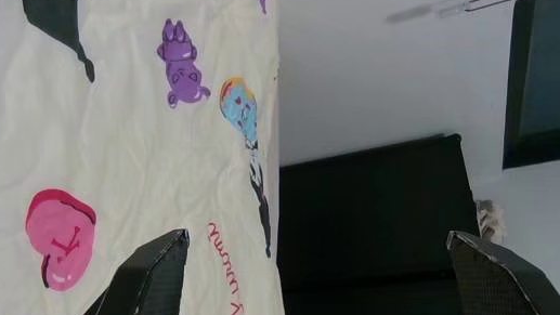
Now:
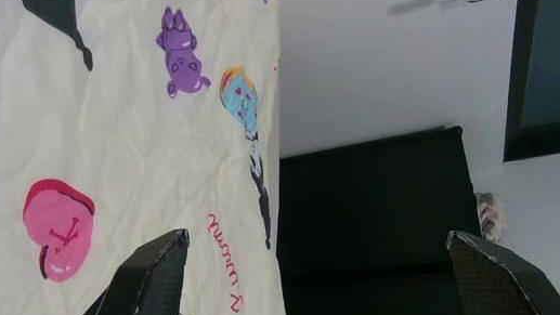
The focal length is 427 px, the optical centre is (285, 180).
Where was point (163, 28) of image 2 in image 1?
[163, 40]
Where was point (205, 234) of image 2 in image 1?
[205, 242]
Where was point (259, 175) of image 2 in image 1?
[259, 184]
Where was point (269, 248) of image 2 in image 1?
[269, 256]
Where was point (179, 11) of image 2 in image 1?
[179, 22]
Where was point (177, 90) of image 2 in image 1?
[177, 100]
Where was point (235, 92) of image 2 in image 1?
[235, 102]
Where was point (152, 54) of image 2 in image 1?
[152, 65]
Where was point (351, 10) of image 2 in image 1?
[349, 20]
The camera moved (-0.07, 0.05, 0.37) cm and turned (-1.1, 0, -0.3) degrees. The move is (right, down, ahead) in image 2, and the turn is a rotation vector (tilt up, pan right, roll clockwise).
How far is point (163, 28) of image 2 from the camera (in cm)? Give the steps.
In image 1: (163, 40)
Lens distortion: small
Without the rotation = (163, 40) rotated by (1.1, 0, 0.3) degrees = (163, 30)
Shift in y = 30 − 28 = 2 px, too small to triangulate
Estimated depth ≈ 50.0 cm
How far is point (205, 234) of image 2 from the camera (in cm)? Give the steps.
In image 1: (205, 242)
Lens distortion: small
Without the rotation = (205, 242) rotated by (1.1, 0, 0.3) degrees = (205, 233)
Shift in y = 233 − 234 = -1 px, too small to triangulate
Estimated depth ≈ 53.7 cm
